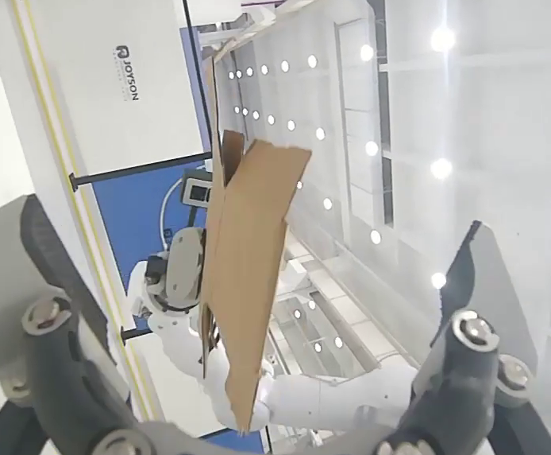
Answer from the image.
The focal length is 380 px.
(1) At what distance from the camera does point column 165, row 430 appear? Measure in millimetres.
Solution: 65 millimetres
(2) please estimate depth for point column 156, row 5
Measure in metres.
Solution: 2.630 metres
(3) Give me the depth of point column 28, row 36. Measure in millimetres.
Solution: 2476 millimetres
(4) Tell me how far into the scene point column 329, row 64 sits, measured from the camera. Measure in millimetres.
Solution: 6372 millimetres
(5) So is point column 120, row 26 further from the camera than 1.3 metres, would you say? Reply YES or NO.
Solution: YES
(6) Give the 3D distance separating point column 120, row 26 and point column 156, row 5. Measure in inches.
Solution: 11.9 inches
